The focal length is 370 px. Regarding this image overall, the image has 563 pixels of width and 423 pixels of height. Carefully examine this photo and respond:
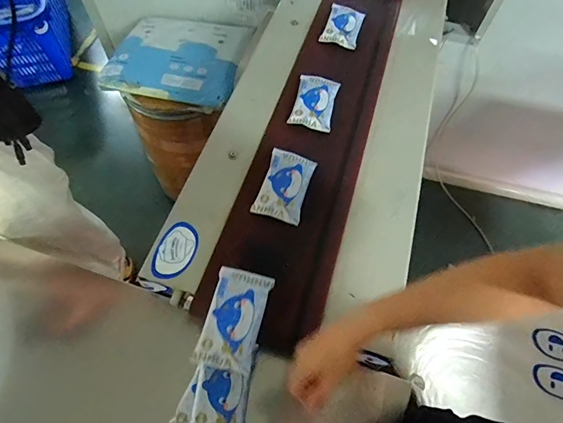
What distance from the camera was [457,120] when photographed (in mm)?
1445

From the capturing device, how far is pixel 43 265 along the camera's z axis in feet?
2.947

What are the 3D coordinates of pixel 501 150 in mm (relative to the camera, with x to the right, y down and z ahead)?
(924, -257, 1554)

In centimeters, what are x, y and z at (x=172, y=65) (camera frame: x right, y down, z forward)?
(-33.8, -45.1, 114.6)

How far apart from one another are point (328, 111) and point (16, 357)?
82.9cm

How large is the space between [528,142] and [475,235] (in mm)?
426

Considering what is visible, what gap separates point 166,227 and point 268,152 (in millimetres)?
234

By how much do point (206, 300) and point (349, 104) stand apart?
49.7 cm

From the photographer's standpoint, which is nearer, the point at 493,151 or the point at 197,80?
the point at 197,80

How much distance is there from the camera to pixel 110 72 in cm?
115.0

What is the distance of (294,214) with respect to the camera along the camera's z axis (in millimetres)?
645

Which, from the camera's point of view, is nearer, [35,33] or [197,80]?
[197,80]

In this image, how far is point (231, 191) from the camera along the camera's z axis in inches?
26.94

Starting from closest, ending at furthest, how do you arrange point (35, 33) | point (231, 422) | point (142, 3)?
point (231, 422) < point (142, 3) < point (35, 33)

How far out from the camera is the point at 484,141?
5.008ft

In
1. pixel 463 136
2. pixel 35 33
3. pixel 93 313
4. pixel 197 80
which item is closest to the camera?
pixel 93 313

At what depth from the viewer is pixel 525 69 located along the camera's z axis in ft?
3.837

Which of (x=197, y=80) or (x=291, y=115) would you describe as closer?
(x=291, y=115)

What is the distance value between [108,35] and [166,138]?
2.040 ft

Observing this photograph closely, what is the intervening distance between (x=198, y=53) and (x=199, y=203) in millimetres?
709

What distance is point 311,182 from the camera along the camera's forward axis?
714mm

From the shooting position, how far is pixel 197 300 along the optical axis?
0.582 metres

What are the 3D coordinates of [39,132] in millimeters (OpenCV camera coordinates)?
(-1277, -417, 1957)
